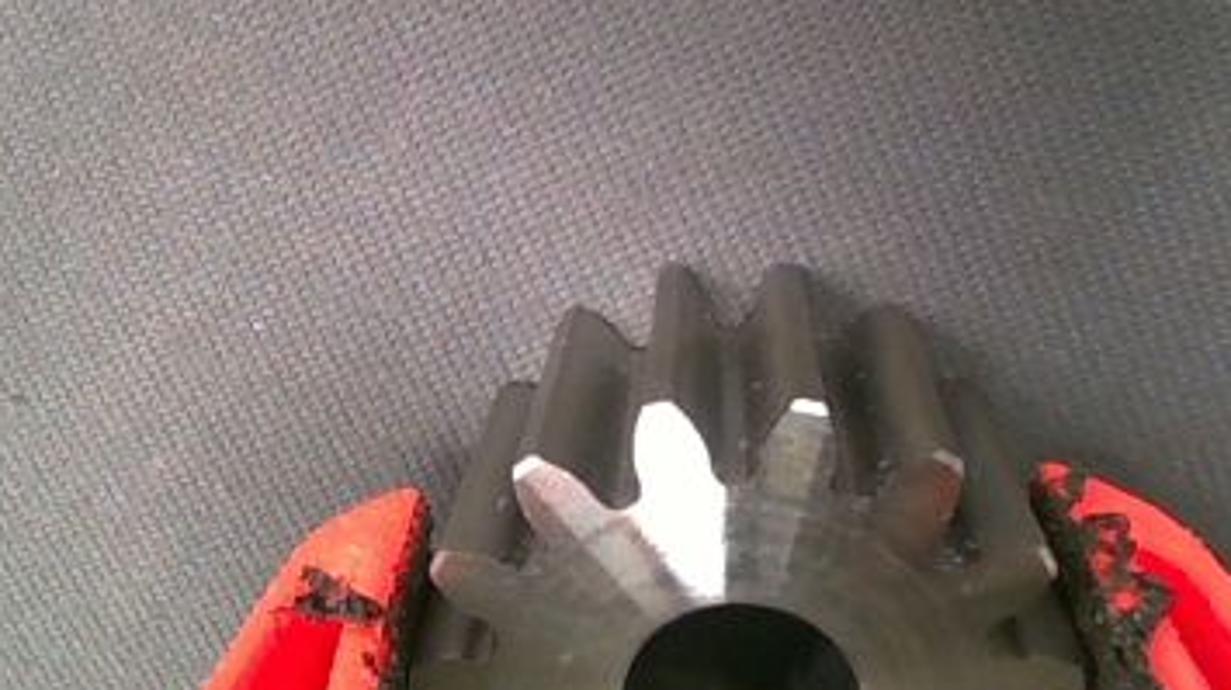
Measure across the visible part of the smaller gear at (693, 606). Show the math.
Real size ≈ 3.9 cm
Edges: (434, 562), (1080, 673)
Apparent size = √((1080 - 434)² + (673 - 562)²) = 655 px
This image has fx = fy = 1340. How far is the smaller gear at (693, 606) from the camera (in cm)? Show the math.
Distance from the camera = focal length × real size / apparent size = 1340 × 3.9 / 655 = 8.0 cm
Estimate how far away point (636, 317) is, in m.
0.100
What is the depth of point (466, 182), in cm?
9.9
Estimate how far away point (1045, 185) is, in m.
0.095
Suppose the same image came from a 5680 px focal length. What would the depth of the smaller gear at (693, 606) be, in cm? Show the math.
Distance from the camera = focal length × real size / apparent size = 5680 × 3.9 / 655 = 33.8 cm
